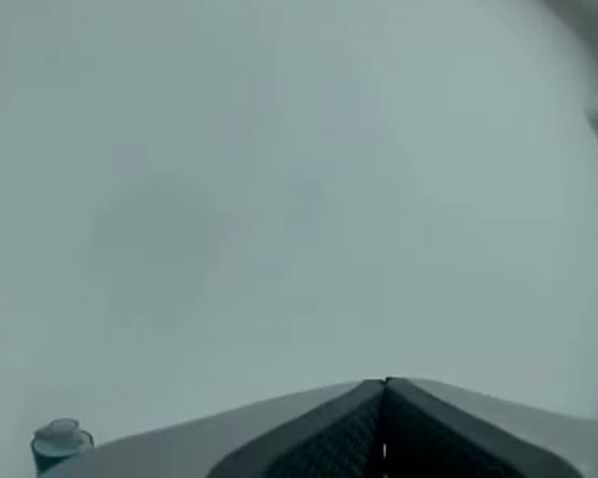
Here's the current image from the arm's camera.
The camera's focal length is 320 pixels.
In camera coordinates, the surface at <217, 260> has a depth of 74.7 centimetres.
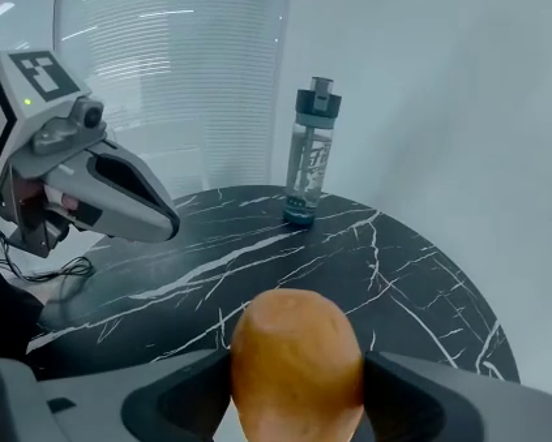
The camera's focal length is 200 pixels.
In camera coordinates, the surface at <410, 104> has a depth of 43.5 centimetres.
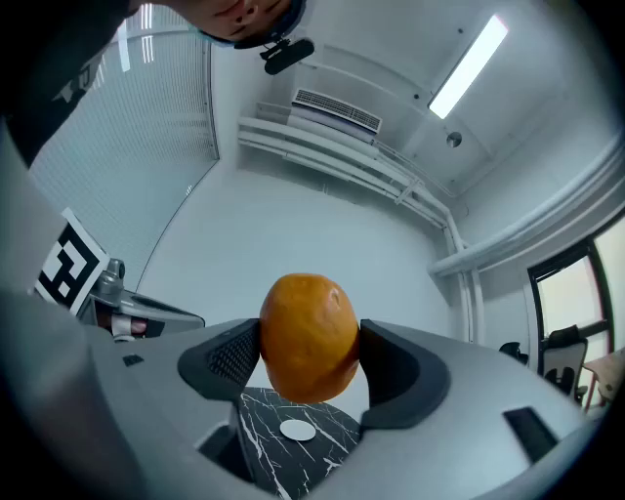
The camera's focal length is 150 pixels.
In camera coordinates, the surface at <203, 154> has a depth of 95.0 centimetres.
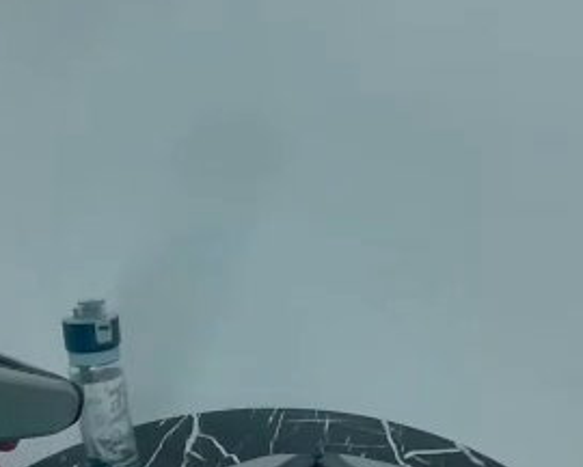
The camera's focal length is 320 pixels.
In camera coordinates, the surface at <519, 385> has a depth of 55.0 centimetres.
